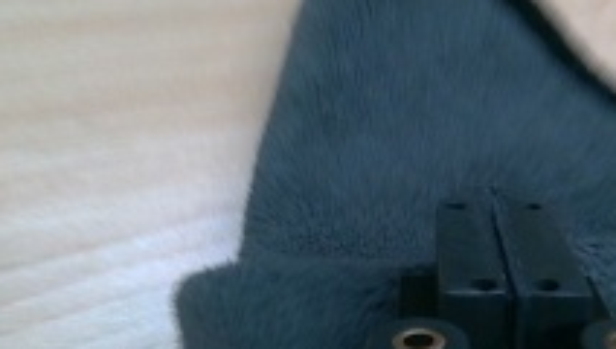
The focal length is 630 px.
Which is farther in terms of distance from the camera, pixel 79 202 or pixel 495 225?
pixel 79 202

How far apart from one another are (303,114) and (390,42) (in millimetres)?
31

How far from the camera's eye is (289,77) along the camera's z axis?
166 millimetres

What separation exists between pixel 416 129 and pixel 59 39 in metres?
0.110

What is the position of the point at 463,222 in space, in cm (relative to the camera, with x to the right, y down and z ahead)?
(2.5, 0.8, 9.8)

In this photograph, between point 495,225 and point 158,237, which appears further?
point 158,237

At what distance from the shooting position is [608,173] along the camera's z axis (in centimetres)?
15.0

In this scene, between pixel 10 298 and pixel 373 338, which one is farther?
pixel 10 298

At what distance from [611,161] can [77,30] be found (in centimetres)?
15.7

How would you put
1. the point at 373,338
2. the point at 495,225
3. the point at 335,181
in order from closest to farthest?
1. the point at 373,338
2. the point at 495,225
3. the point at 335,181

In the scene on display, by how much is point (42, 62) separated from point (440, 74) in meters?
0.113

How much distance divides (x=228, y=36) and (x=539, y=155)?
0.325 feet

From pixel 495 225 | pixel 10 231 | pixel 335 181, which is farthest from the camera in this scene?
pixel 10 231

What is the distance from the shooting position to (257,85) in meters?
0.188

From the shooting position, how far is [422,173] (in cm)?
15.1

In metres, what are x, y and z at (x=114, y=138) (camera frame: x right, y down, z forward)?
(-0.050, -0.009, 0.182)

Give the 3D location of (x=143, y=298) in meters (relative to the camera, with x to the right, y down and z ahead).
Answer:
(-0.038, 0.029, 0.158)

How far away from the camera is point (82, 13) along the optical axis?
206 millimetres

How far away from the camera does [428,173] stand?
0.497ft

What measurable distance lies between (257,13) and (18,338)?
0.111 meters

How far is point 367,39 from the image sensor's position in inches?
6.53

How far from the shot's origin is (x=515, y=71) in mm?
168

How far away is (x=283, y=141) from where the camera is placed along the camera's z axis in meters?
0.157
